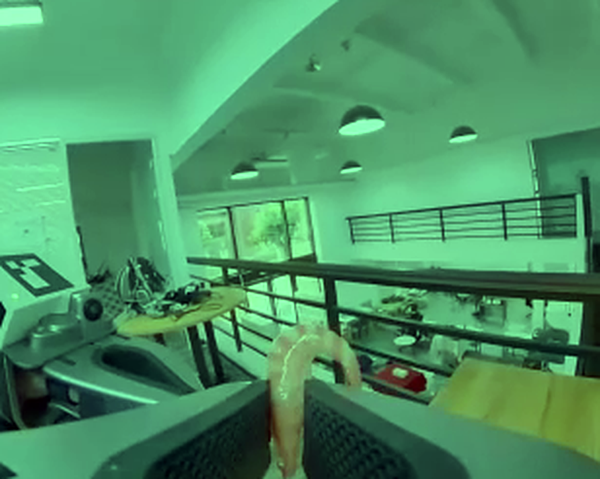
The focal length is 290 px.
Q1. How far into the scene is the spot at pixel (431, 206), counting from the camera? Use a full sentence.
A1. From the lens, the spot at pixel (431, 206) is about 20.2 feet away.

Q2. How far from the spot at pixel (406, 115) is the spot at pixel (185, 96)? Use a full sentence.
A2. Between the spot at pixel (185, 96) and the spot at pixel (406, 115), the distance is 16.1 feet.

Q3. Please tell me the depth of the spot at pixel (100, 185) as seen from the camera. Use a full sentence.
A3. As far as I can tell, the spot at pixel (100, 185) is 13.9 feet from the camera.

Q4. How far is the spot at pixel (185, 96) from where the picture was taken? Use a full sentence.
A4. Seen from the camera, the spot at pixel (185, 96) lies at a depth of 7.7 feet.

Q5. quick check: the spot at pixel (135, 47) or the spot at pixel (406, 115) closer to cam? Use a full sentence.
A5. Of the spot at pixel (135, 47) and the spot at pixel (406, 115), the one in front from the camera's view is the spot at pixel (135, 47).

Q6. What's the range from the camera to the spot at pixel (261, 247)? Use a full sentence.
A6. Relative to the camera, the spot at pixel (261, 247) sits at a depth of 23.6 feet.

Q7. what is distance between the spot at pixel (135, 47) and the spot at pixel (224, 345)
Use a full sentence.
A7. The 3D distance between the spot at pixel (135, 47) and the spot at pixel (224, 345) comes to 10.1 feet.

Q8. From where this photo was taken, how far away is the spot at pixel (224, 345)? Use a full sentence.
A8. The picture puts the spot at pixel (224, 345) at a depth of 8.6 feet.

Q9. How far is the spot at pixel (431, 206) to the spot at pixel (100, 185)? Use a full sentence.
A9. The spot at pixel (100, 185) lies at a distance from the spot at pixel (431, 206) of about 21.1 feet.

